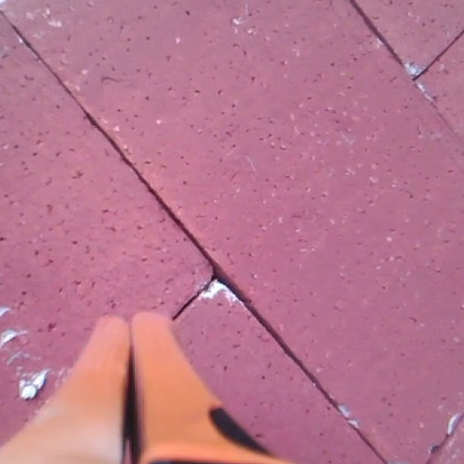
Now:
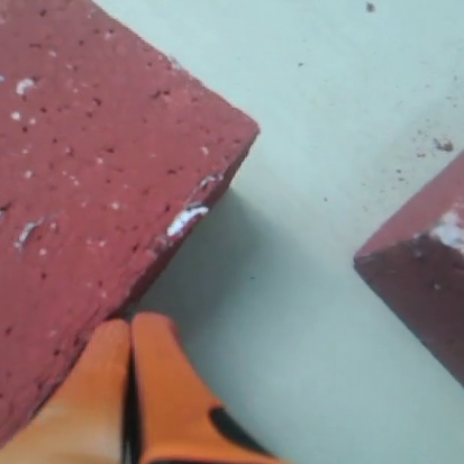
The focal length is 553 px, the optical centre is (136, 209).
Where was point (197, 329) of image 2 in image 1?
out of view
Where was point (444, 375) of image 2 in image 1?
out of view
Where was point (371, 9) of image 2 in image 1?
out of view
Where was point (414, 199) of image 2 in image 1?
out of view
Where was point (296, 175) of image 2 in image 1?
out of view
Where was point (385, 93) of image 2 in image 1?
out of view
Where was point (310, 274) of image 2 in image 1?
out of view
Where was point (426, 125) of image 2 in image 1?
out of view
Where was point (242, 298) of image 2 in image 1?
out of view
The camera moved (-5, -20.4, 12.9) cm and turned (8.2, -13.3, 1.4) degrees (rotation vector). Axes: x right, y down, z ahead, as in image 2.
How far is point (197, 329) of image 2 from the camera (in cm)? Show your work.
Same point in image 1: out of view, so can't triangulate
Depth ≈ 16.7 cm
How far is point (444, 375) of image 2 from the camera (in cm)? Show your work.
Same point in image 1: out of view, so can't triangulate
Depth ≈ 16.6 cm
